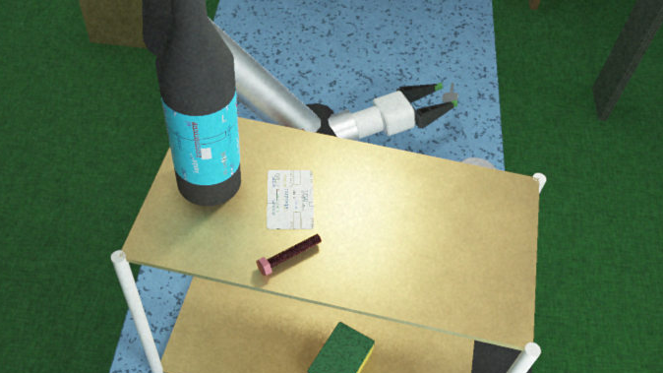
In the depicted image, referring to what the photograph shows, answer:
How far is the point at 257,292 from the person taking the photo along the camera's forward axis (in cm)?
108.1

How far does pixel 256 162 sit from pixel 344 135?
0.370m

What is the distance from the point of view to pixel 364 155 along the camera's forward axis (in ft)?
2.810

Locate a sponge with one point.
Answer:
(340, 360)

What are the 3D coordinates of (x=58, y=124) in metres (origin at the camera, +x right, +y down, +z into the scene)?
(-0.997, -0.226, 2.495)

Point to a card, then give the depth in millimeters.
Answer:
(290, 200), 806 millimeters

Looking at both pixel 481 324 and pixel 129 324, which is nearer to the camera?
pixel 481 324

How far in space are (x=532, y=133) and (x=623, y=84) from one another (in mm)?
357

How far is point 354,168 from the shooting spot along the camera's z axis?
84.3 cm

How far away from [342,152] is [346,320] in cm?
32.4

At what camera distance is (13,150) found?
240.8cm

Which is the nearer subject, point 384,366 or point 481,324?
point 481,324

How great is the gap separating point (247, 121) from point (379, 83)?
1.891 ft

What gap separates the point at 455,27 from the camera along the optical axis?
1527 mm

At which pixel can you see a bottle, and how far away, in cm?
(198, 93), 65.2 cm

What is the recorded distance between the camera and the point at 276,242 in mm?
769

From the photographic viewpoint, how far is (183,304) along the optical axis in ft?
3.473

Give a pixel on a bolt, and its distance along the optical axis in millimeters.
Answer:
[286,254], 745 millimeters

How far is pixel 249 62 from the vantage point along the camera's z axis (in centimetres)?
106.2

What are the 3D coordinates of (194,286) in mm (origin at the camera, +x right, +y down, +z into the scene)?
(-217, 159, 1079)

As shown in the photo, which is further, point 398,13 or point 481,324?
point 398,13
